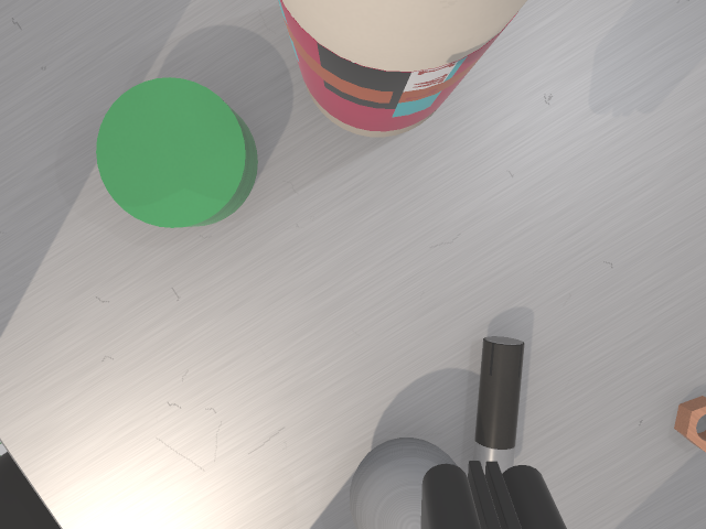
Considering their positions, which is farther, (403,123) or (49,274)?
(49,274)

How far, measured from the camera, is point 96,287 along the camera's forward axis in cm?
21.6

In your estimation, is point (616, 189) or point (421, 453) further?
point (616, 189)

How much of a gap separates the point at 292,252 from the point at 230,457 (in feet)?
0.261

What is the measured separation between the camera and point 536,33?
8.26 inches

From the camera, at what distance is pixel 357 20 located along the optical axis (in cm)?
9.6

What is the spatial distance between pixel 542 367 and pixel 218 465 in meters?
0.125

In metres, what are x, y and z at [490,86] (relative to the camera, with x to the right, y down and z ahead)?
(0.049, -0.063, 0.211)

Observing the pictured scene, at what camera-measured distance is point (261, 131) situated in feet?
0.695

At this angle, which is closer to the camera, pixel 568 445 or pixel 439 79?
pixel 439 79

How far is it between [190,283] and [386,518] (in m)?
0.104

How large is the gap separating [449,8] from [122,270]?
6.39 inches

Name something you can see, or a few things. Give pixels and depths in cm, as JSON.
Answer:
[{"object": "battery", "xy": [499, 401], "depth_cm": 20.6}, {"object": "nut", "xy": [691, 420], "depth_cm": 21.3}, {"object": "cylinder", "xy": [175, 154], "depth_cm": 18.7}, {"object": "ball", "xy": [393, 484], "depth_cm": 18.6}]

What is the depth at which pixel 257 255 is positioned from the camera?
8.47 inches

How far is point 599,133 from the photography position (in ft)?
0.698

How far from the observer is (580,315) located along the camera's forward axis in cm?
21.8

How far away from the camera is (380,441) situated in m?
0.221

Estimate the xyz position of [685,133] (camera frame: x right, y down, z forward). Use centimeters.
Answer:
(11.9, -4.7, 21.3)
